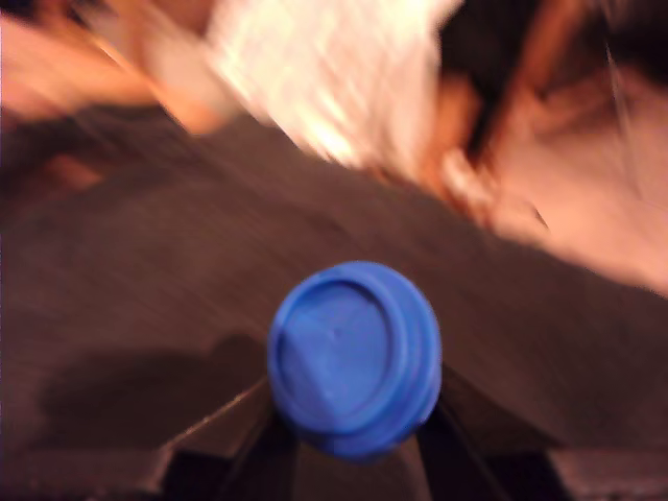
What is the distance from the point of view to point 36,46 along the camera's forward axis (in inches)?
22.77

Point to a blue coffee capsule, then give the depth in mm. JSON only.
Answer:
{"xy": [355, 360], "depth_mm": 82}

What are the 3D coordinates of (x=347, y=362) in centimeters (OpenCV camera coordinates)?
(0.2, 1.9, 8.3)

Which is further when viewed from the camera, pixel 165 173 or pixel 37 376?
pixel 165 173

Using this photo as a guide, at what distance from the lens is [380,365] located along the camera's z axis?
0.080 meters

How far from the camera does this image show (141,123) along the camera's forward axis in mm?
411

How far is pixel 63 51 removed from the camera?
1.874ft

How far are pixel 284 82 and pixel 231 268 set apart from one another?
0.355 metres

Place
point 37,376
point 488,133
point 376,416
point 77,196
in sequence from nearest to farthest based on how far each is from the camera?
point 376,416 < point 37,376 < point 77,196 < point 488,133

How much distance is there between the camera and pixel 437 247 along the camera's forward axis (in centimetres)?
33.3

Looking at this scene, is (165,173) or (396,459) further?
(165,173)

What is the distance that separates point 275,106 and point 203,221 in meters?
0.306

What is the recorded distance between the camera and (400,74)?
1.525 ft

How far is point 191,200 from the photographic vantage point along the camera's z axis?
365 millimetres

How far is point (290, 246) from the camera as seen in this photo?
329 mm

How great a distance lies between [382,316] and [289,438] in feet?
0.130

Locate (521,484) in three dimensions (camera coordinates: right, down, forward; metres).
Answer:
(0.023, 0.029, 0.060)

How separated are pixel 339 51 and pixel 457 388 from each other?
512 millimetres
